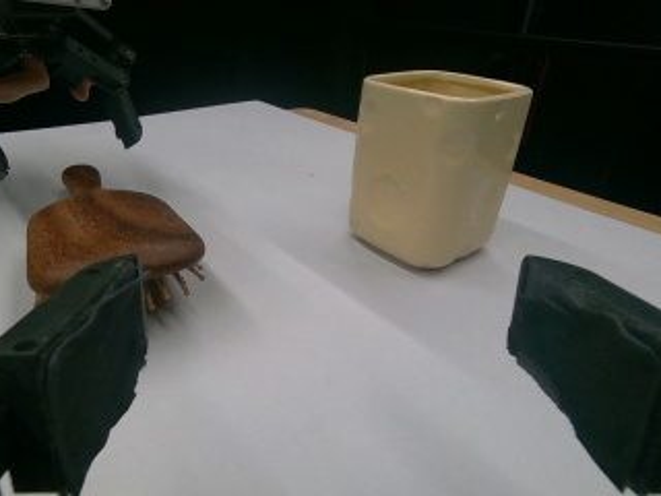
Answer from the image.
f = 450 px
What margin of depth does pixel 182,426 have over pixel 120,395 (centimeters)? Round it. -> Approximately 10cm.
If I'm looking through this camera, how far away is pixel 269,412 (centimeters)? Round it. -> Approximately 19cm.
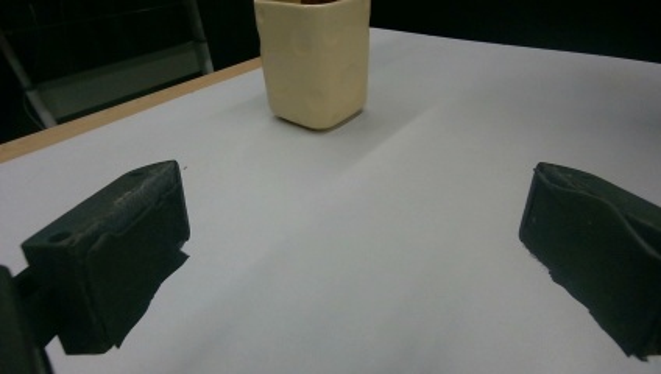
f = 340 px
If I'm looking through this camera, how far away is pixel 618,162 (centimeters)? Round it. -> Approximately 27cm.
